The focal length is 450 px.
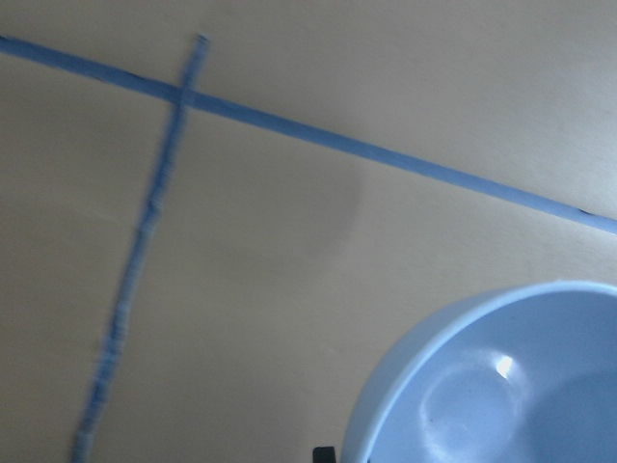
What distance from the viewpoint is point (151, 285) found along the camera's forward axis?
0.274 meters

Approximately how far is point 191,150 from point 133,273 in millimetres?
82

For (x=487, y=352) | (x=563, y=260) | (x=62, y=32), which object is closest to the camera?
(x=487, y=352)

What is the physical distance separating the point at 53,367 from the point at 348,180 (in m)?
0.213

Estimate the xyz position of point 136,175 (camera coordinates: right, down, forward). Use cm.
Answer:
(-10.2, -3.5, 26.5)

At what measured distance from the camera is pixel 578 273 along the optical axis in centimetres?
34.1

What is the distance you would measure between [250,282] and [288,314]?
0.112 ft

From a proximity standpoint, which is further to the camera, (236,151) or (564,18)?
(564,18)

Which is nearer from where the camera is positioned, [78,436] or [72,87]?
[72,87]

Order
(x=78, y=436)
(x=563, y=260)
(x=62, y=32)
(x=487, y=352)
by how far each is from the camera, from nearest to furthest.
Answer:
1. (x=487, y=352)
2. (x=62, y=32)
3. (x=78, y=436)
4. (x=563, y=260)

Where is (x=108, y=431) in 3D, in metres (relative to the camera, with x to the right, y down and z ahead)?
(-0.124, 0.122, 0.277)

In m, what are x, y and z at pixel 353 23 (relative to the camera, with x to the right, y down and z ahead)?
(0.028, -0.133, 0.283)

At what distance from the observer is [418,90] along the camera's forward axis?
0.298 meters

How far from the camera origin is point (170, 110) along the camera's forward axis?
0.265m

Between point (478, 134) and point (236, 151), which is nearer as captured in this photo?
point (236, 151)

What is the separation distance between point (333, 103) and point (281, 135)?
0.130ft

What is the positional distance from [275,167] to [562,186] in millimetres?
213

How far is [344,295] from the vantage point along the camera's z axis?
0.990 feet

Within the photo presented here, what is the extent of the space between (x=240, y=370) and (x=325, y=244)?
99mm

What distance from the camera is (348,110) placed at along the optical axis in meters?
0.289

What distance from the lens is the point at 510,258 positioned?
327 mm

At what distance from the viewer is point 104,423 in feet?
0.905

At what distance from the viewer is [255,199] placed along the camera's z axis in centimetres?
28.2
